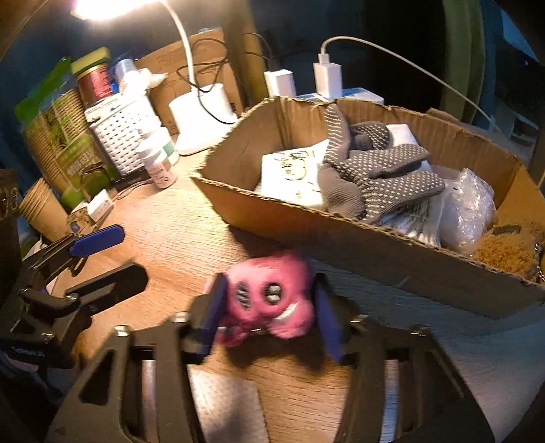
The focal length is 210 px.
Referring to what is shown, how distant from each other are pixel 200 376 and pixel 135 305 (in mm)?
90

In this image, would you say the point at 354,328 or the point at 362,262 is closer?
the point at 354,328

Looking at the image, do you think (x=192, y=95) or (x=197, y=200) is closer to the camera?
(x=197, y=200)

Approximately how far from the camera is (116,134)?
0.227m

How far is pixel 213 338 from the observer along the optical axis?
75 mm

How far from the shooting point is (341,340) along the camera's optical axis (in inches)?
2.57

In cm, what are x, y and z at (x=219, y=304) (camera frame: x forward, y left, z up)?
(9.1, 2.3, -3.8)

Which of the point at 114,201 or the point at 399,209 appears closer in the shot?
the point at 399,209

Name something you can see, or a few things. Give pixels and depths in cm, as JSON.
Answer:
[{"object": "pink plush toy", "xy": [269, 296], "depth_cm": 10.2}, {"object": "cardboard box", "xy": [358, 251], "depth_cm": 9.9}]

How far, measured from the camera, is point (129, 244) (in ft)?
0.641

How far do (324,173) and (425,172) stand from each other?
71 mm

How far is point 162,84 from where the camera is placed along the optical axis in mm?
265

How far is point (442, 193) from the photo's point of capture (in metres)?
0.100

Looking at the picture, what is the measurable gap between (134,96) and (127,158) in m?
0.099

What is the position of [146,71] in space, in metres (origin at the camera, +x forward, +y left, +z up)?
(0.218, 0.190, 0.234)

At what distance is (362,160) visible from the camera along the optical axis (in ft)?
0.390

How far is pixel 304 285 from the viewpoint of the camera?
103mm

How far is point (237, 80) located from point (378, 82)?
507 mm
